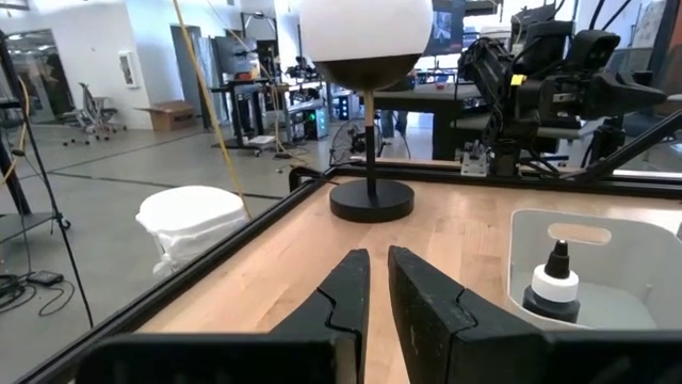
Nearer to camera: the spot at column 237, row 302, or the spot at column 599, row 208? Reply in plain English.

In this photo, of the spot at column 237, row 302 and the spot at column 599, row 208, the one closer to the camera is the spot at column 237, row 302.

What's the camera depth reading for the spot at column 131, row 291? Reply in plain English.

By my estimate, the spot at column 131, row 291 is 181 cm from the camera.

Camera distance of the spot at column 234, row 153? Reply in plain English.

The depth at the spot at column 234, row 153 is 451 cm.

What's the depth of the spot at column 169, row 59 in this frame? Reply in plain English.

The range from the camera to the spot at column 169, row 59 is 579 cm.

